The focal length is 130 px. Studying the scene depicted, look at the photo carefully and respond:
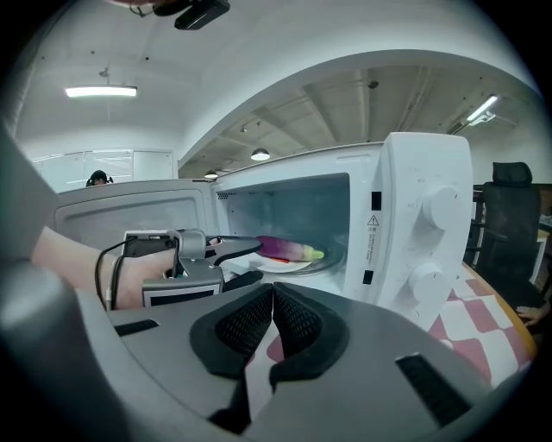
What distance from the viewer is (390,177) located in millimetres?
108

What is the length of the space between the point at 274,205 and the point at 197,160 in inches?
237.87

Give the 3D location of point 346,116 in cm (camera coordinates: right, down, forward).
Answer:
(232.5, -331.7, 333.8)

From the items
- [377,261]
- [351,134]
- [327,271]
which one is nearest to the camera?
[377,261]

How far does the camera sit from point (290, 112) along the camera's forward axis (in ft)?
10.736

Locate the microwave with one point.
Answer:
(422, 216)

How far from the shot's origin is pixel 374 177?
132 millimetres

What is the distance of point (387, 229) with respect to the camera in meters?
0.120

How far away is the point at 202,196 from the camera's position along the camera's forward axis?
0.912 ft

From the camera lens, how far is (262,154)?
3324mm

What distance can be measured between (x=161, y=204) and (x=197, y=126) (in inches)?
111.70

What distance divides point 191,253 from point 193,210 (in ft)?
0.622

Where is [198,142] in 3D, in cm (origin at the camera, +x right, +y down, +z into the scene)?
(-145.3, -143.4, 205.3)

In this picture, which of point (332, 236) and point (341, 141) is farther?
point (341, 141)

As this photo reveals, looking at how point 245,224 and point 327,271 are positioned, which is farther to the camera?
point 245,224

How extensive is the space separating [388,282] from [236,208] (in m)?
0.370

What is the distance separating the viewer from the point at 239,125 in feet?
10.737

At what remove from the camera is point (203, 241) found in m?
0.128
